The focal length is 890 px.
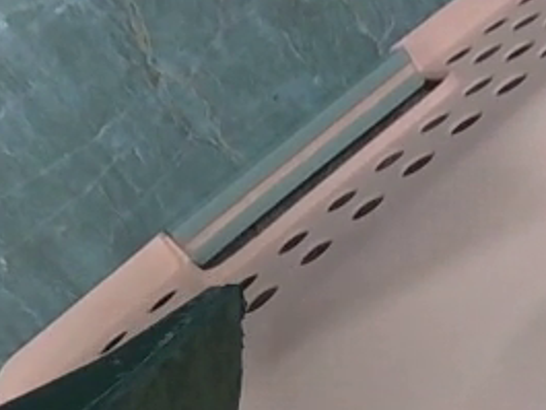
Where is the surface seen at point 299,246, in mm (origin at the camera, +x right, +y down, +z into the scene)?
(7, 9, 196)

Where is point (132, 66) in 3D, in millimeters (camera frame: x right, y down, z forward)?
(-34, -35, 237)

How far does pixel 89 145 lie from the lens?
236 millimetres

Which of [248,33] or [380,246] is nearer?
[380,246]

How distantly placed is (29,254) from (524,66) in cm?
12.9

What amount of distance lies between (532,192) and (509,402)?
4.3 cm

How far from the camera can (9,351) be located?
23.4 centimetres

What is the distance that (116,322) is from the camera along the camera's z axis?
23.7 cm

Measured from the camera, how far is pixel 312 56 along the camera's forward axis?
0.248m

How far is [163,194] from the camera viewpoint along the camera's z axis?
241 mm

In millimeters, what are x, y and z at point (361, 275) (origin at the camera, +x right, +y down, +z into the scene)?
(17, 13, 168)

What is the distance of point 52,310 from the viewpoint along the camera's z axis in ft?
0.774

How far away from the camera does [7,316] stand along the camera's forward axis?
9.18 inches

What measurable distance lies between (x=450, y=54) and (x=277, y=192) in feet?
0.203

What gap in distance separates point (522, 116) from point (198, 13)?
0.327 ft

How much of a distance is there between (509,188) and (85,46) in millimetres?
116

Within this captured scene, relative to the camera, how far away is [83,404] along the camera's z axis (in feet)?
0.322

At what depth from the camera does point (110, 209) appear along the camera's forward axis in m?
0.238

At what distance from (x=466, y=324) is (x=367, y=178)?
47 millimetres
